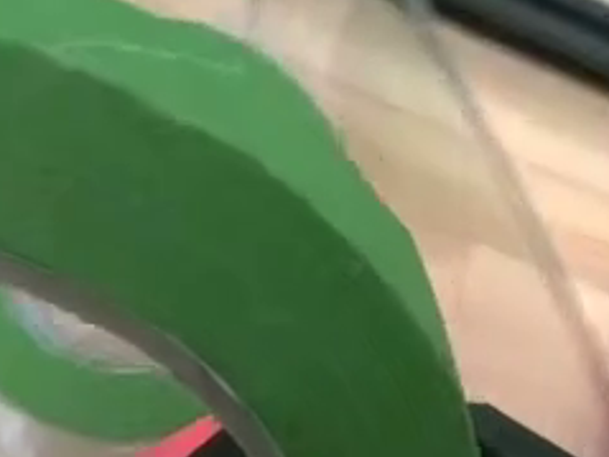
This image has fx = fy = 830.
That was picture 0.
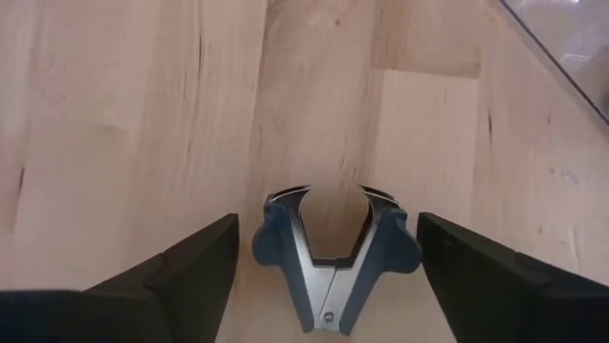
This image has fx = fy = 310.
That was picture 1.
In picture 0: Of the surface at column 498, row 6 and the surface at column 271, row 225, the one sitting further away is the surface at column 498, row 6.
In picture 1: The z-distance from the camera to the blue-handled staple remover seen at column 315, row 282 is 9.8cm.
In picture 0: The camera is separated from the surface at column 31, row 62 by 6.7cm.
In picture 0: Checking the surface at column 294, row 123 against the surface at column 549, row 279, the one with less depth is the surface at column 294, row 123.
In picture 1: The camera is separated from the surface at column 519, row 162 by 12.4cm.
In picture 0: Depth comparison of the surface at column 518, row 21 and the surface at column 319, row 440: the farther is the surface at column 518, row 21.
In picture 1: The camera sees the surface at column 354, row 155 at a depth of 12.4cm.
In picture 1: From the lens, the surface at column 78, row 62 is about 12.9cm away.
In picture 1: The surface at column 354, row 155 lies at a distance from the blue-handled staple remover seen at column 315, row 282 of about 5.3cm.
